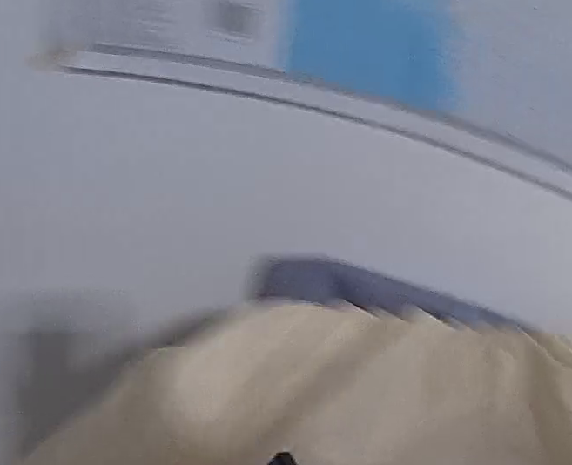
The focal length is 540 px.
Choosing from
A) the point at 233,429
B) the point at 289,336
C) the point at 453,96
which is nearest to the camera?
the point at 233,429

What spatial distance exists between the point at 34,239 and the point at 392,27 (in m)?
0.34

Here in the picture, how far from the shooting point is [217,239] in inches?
15.47

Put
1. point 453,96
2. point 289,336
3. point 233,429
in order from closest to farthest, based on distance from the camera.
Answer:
point 233,429
point 289,336
point 453,96

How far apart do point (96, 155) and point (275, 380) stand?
0.24 m

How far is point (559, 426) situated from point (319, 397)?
123 mm

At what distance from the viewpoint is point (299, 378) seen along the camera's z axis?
0.24 meters

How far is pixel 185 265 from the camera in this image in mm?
410

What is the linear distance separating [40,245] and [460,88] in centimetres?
36.1

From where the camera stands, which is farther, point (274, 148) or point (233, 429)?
point (274, 148)

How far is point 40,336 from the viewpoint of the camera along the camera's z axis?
1.602 ft

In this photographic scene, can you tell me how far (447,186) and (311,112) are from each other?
9.6 cm

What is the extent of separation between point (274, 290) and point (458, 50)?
205 mm

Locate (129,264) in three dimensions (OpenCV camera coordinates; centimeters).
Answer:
(-12.7, 2.5, 42.2)

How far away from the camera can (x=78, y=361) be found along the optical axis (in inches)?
19.25

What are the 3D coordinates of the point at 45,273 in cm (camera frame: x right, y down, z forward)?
(-21.6, 3.4, 45.0)

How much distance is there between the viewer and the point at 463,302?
0.35 m

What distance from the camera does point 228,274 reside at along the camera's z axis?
402 mm

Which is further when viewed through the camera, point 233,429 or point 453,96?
point 453,96

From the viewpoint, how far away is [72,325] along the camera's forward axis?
0.47 metres

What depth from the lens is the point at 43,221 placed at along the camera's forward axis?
1.395 ft

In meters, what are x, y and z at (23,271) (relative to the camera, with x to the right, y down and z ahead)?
(-0.243, 0.032, 0.456)
